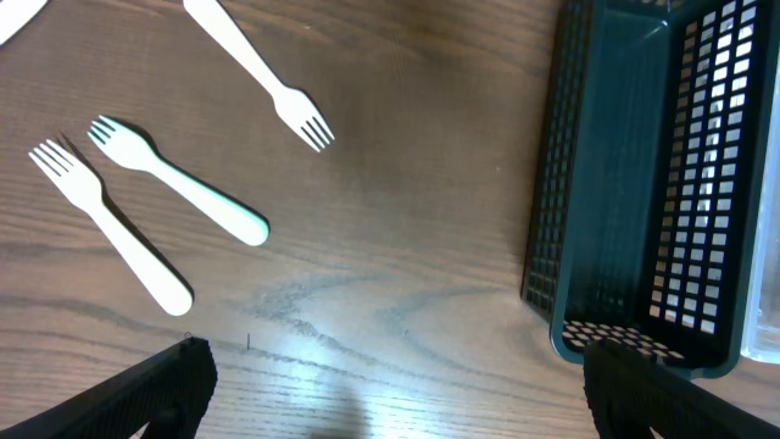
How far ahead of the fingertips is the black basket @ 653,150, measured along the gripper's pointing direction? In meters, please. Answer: Roughly 0.261 meters ahead of the tips.
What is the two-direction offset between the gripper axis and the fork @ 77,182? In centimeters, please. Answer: Go 24.2 centimeters to the left and 3.4 centimeters down.
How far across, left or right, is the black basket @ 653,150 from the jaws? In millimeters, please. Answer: Best guess: 225 millimeters to the right.
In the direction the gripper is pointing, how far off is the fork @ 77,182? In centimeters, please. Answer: Looks like 21.1 centimeters.
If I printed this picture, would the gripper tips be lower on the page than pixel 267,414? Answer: No.
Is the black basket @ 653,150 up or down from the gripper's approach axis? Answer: Shift down.
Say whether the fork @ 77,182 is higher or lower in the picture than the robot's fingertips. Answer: The fork @ 77,182 is higher in the picture.
